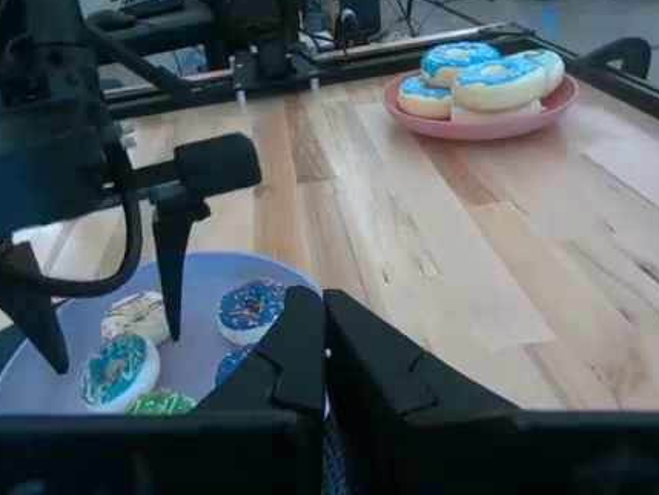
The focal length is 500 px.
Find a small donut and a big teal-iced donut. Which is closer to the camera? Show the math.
Small donut: at (120, 374), depth ≈ 27.0 cm
Big teal-iced donut: at (498, 85), depth ≈ 44.6 cm
Depths: 27.0 < 44.6
Answer: small donut
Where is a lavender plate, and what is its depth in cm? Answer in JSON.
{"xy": [34, 392], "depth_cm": 28.0}
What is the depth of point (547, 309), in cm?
29.8
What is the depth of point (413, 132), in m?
0.539
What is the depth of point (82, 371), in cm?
30.2
